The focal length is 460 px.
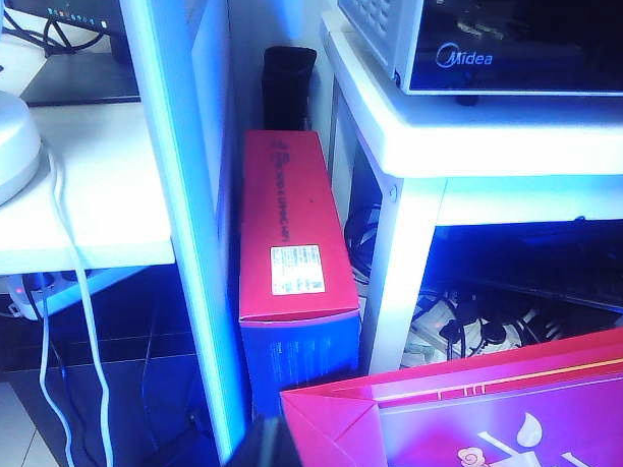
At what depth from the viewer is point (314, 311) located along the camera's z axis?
0.362 m

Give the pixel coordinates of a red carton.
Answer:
(291,236)

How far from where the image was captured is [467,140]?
0.279m

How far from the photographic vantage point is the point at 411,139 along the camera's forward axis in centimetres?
27.7

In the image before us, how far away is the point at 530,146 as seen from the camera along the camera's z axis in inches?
11.01

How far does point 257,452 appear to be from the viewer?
8.3 cm
